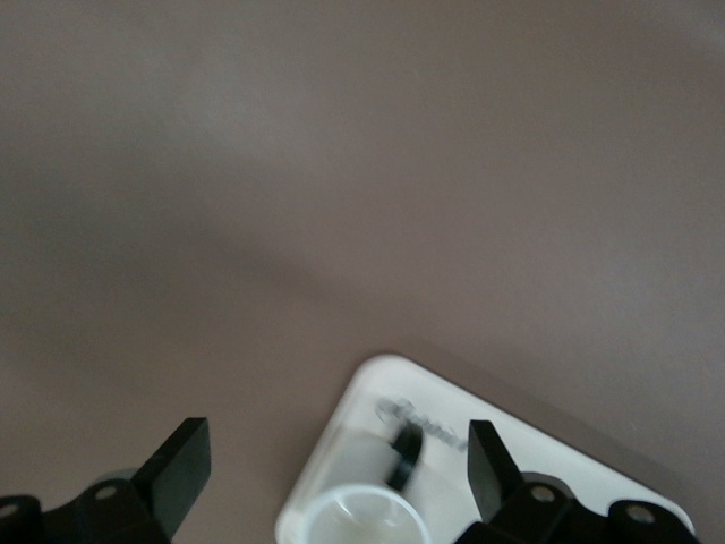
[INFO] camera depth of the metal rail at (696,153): no metal rail in view
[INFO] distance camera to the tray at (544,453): 366 mm
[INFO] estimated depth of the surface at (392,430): 381 mm
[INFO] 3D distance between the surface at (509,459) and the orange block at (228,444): not in frame
